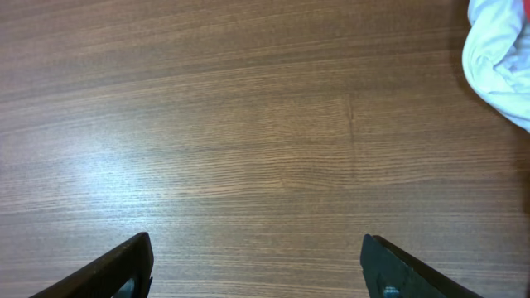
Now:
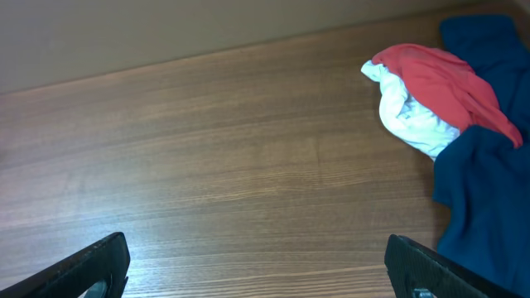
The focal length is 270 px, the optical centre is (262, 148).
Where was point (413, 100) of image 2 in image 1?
[528, 35]
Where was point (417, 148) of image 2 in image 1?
[522, 127]
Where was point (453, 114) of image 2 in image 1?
out of view
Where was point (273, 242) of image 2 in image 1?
[276, 268]
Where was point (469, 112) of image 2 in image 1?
out of view
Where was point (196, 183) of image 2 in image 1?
[161, 166]
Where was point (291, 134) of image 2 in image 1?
[309, 89]
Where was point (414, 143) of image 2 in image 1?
[518, 119]
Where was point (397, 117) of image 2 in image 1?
[494, 67]
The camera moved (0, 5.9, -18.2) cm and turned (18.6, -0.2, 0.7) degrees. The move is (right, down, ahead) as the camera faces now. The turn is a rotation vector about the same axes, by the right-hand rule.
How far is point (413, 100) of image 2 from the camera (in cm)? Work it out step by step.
Same point in image 1: (528, 35)
Lens distortion: small
With the camera's turn undone = (528, 35) rotated by (-18.6, 0.2, -0.7) degrees = (508, 125)
Parallax in x = 508 − 413 = 95 px
Pixels from centre = 508 − 262 = 246 px
Depth = (focal length × move right − pixels from centre × move ahead) ÷ parallax = (270 × 0 − 246 × (-18.2)) ÷ 95 = (0 − (-4477.2)) ÷ 95 = 4477.2 ÷ 95 = 47.1 cm
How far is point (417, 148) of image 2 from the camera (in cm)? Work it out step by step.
Same point in image 1: (522, 127)
Lens distortion: small
With the camera's turn undone = (522, 127) rotated by (-18.6, 0.2, -0.7) degrees = (531, 213)
Parallax in x = 531 − 417 = 114 px
Pixels from centre = 531 − 262 = 269 px
Depth = (focal length × move right − pixels from centre × move ahead) ÷ parallax = (270 × 0 − 269 × (-18.2)) ÷ 114 = (0 − (-4895.8)) ÷ 114 = 4895.8 ÷ 114 = 42.9 cm
